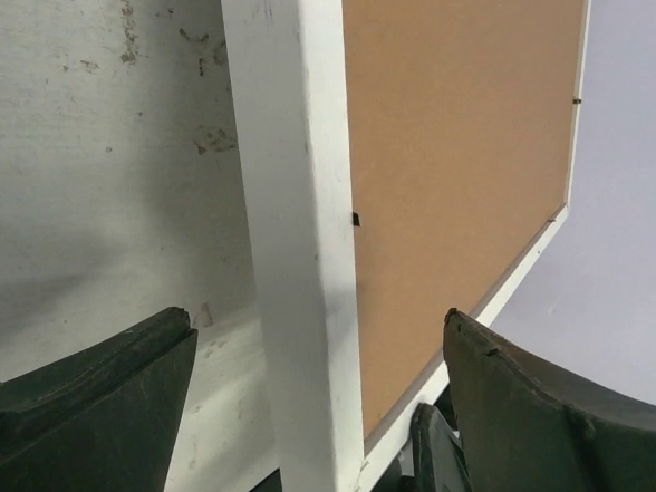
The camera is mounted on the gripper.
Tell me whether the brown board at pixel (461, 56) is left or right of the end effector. right
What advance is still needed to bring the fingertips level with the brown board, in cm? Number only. 12.5
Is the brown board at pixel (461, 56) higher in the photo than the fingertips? yes
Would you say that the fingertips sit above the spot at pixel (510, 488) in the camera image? yes
